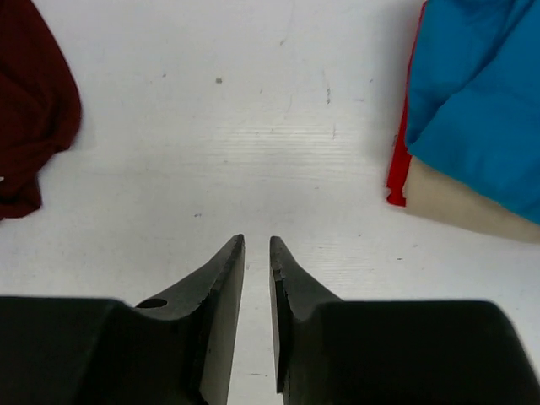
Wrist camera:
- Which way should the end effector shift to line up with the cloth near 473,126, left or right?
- Right
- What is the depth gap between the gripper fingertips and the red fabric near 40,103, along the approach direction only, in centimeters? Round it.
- 21 cm
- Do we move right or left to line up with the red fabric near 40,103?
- Left
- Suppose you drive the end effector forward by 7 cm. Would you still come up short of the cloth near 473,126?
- Yes
